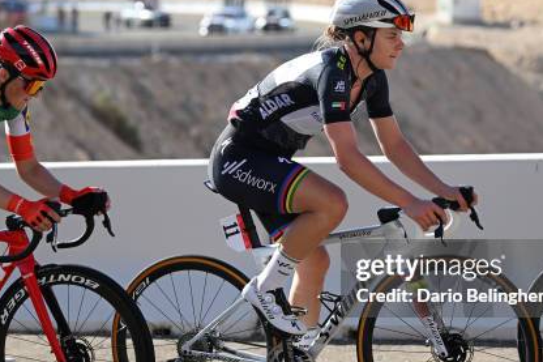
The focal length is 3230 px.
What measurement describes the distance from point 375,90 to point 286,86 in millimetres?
445

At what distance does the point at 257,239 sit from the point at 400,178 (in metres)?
5.11

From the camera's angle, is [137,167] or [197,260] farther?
[137,167]

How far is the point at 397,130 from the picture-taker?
13.3 m

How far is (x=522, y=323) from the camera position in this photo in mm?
12820

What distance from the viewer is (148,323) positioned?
45.3 feet

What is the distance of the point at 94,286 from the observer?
42.0 ft

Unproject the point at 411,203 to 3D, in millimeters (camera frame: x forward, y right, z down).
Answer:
(12469, 541, 86)

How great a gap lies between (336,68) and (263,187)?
651 mm

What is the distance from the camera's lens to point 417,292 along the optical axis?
42.6 ft

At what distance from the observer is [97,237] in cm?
1905

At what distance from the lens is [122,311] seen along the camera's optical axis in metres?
12.7

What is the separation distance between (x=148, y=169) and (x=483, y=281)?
6197mm

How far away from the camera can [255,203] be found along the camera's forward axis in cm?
1305

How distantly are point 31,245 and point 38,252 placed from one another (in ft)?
20.2

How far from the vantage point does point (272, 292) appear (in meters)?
13.1

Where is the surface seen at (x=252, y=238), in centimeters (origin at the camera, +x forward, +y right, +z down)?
(1324, -8, 24)

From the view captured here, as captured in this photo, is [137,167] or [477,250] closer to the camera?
[477,250]

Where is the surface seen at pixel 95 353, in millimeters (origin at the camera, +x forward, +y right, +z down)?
(13224, -718, 705)

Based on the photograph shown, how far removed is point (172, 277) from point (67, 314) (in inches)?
21.4

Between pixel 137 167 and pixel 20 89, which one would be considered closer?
pixel 20 89
